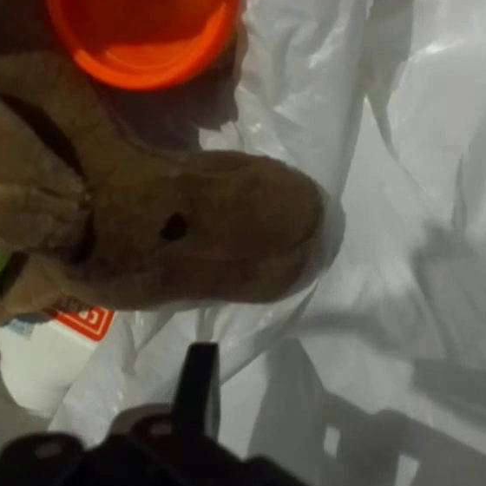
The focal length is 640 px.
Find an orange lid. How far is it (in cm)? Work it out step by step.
Location: (141, 15)
Edges: (55, 27), (233, 27)
Apparent span = 233 - 55 = 178 px
Actual span: about 4.5 cm
Distance from the camera = focal length * actual span / apparent span = 640 * 4.5 / 178 = 16.2 cm
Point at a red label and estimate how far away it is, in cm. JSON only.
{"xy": [90, 323], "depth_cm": 21.1}
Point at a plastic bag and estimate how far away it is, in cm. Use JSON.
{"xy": [415, 338], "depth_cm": 18.5}
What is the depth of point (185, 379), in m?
0.137
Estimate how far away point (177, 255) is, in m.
0.161
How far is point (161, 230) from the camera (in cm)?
15.9
